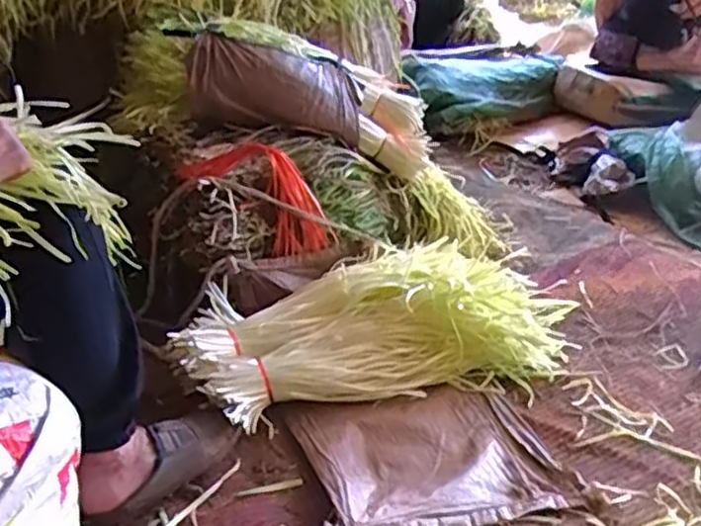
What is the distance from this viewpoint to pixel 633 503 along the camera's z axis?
93.4cm

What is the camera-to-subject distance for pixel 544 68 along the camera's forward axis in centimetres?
260.4

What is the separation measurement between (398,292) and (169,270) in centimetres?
43.4

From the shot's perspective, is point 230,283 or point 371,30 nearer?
point 230,283

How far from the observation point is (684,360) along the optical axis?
1210 mm

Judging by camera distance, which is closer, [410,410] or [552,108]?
[410,410]

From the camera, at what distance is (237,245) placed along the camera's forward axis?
1.242 m

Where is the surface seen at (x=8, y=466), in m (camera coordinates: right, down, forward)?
(-0.345, 0.205, 0.717)

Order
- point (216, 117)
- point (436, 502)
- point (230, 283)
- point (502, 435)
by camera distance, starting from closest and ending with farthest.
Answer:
1. point (436, 502)
2. point (502, 435)
3. point (230, 283)
4. point (216, 117)

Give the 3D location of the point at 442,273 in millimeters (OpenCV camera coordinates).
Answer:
(155, 18, 1197)

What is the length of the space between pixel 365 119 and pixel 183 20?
0.429m

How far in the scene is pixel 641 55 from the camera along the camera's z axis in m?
2.435

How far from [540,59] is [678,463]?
1949mm

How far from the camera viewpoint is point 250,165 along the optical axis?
51.05 inches

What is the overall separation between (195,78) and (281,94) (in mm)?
166

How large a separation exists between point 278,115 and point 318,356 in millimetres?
518

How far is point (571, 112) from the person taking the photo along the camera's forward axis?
248.8 cm

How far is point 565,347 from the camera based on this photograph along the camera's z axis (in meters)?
1.196

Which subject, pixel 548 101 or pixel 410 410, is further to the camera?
pixel 548 101

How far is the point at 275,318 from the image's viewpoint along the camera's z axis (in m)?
1.158

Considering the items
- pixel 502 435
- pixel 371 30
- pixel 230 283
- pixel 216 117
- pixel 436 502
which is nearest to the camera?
pixel 436 502

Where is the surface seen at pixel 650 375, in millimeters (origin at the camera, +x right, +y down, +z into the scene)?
(500, 187, 1183)

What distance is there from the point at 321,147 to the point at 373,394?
515 mm
